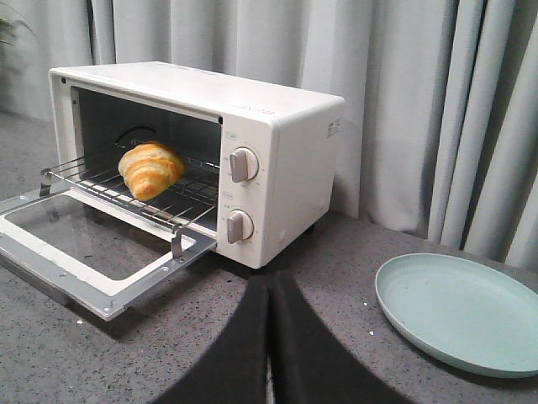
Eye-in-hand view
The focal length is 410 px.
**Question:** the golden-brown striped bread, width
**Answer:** approx. 7.7 cm

